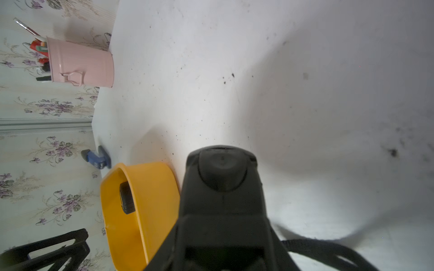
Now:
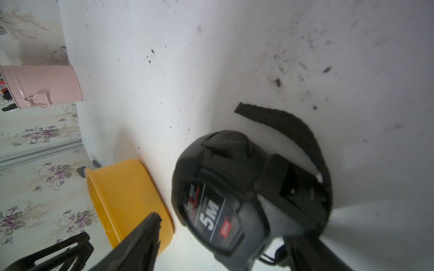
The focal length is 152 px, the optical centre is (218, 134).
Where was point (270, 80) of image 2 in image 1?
[384, 148]
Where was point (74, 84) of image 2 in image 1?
[109, 70]
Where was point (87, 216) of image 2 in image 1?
[77, 200]
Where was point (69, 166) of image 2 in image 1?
[72, 144]
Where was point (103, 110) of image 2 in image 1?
[136, 105]
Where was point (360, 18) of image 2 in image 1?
out of view
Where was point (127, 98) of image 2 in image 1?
[177, 104]
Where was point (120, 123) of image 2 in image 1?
[155, 123]
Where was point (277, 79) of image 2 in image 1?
[393, 150]
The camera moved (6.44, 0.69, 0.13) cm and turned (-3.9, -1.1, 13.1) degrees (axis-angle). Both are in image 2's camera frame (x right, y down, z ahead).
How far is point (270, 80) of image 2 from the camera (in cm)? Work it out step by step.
Match in image 1: (384, 148)
Lens distortion: small
With the camera's turn undone = (384, 148) rotated by (3.9, 1.1, -13.1) degrees = (389, 99)
Parallax in x = 389 - 270 = 119 px
Pixels from centre = 389 - 218 = 171 px
Depth = (focal length * move right - pixels from centre * move ahead) / parallax = (152 * 6.44 - 171 * 0.13) / 119 = (978.88 - 22.23) / 119 = 956.65 / 119 = 8.0 cm
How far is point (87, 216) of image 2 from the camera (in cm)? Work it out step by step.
Match in image 1: (77, 200)
Lens distortion: small, but non-square pixels can throw off triangulation
Depth by eye ~ 65.4 cm
